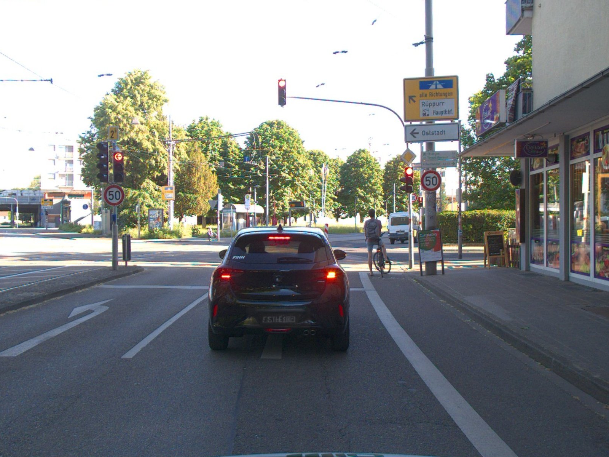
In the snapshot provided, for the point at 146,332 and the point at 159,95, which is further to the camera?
the point at 159,95

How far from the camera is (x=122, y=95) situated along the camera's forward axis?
5924 centimetres

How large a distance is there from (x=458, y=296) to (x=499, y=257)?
29.0 ft

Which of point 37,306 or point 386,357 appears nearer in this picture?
point 386,357

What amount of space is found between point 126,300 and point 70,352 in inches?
183

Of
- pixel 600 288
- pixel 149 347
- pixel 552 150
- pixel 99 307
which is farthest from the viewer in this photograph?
pixel 552 150

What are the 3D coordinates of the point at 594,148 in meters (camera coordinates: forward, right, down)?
(12.38, 5.83, -1.53)

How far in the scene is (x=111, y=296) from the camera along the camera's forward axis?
12492 millimetres

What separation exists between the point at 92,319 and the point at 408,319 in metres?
4.94

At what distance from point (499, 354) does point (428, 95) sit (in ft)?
37.7

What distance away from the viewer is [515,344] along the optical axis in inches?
309

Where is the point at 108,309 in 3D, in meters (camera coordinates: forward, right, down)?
(10.61, -3.39, 1.33)

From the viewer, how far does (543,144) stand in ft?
45.4

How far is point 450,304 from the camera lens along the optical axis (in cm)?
1151

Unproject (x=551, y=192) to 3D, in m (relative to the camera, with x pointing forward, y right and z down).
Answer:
(15.41, 6.19, -0.86)

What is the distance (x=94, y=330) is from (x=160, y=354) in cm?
192

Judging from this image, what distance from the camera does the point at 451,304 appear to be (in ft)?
38.0

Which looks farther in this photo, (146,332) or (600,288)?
(600,288)

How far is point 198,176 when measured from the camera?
62462mm

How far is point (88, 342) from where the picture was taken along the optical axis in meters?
7.81

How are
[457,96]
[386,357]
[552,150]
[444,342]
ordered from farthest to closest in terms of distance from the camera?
1. [457,96]
2. [552,150]
3. [444,342]
4. [386,357]

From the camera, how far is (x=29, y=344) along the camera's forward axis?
7.49m

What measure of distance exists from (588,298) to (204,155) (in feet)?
213
